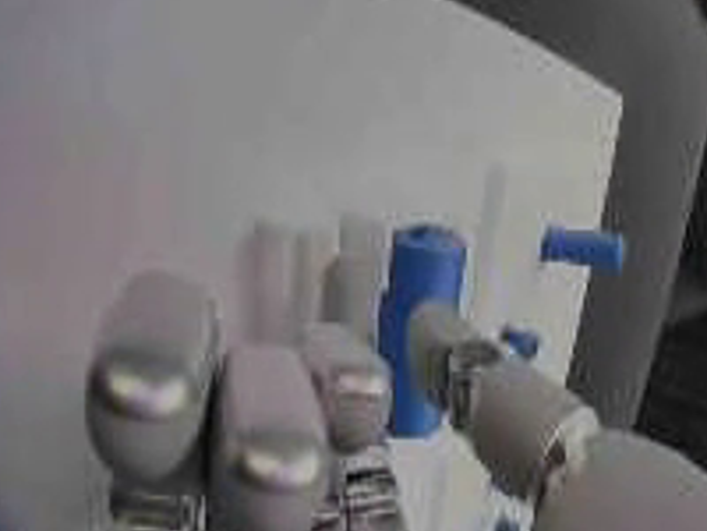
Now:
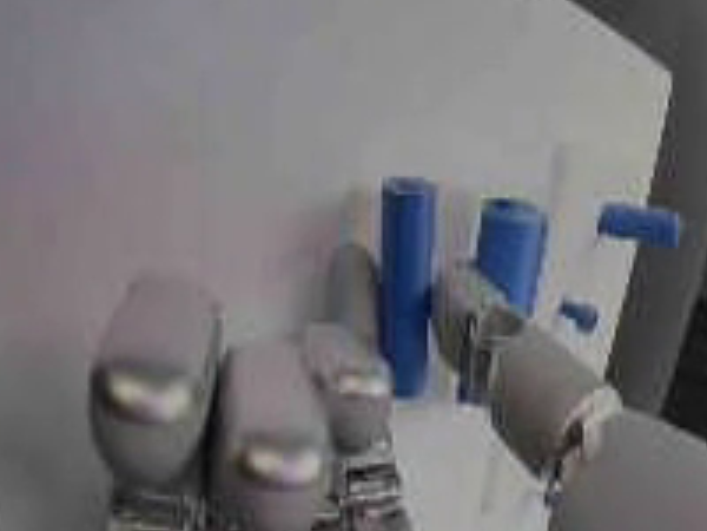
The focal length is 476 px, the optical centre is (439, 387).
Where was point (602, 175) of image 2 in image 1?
[552, 203]
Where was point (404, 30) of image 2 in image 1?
[323, 69]
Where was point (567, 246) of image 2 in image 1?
[502, 274]
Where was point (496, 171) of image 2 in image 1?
[429, 202]
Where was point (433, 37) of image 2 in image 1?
[353, 75]
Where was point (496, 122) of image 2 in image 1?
[425, 155]
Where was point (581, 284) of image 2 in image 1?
[524, 312]
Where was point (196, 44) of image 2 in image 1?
[110, 95]
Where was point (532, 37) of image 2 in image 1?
[463, 69]
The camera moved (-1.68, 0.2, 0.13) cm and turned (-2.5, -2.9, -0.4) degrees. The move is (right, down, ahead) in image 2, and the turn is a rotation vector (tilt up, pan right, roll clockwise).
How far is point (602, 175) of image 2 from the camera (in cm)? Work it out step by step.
Match in image 1: (552, 203)
Lens distortion: too large to triangulate
Estimated depth ~ 24.2 cm
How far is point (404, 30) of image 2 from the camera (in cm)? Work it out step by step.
Match in image 1: (323, 69)
Lens distortion: too large to triangulate
Estimated depth ~ 11.9 cm
